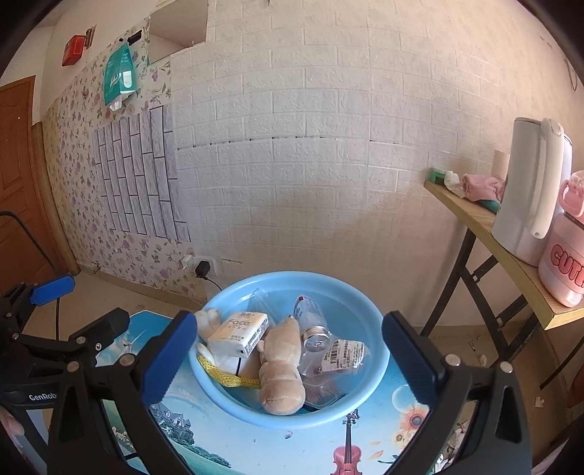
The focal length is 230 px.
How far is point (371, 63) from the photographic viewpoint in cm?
45.3

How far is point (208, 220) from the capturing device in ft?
2.752

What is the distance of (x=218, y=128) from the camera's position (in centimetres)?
65.0

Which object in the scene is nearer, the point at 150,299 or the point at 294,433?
the point at 294,433

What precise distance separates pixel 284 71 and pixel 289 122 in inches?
6.73

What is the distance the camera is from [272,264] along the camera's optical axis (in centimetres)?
87.5

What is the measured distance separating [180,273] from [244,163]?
0.663 metres

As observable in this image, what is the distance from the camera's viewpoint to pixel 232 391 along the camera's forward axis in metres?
0.220

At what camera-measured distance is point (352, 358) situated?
0.210m

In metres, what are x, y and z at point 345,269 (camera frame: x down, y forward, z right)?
(0.086, 0.818, 0.209)

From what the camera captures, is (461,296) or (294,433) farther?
(461,296)

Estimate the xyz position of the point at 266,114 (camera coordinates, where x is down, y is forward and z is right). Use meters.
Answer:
(-0.405, 0.602, -0.069)

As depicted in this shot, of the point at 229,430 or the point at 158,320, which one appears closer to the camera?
the point at 229,430

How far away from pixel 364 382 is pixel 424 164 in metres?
0.644

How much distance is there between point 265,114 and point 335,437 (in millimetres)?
775

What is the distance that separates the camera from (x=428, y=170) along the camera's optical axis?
22.66 inches

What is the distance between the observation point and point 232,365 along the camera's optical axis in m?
0.222

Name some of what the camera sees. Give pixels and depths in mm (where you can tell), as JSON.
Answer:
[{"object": "side table", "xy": [475, 216], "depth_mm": 342}, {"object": "light blue basin", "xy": [233, 303], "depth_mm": 334}, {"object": "printed table", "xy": [375, 442]}]
